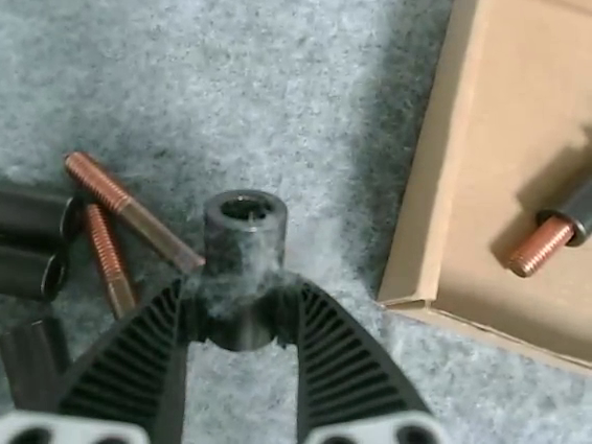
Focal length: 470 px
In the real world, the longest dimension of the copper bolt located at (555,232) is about 2.5 centimetres.
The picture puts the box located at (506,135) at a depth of 18.6 centimetres.
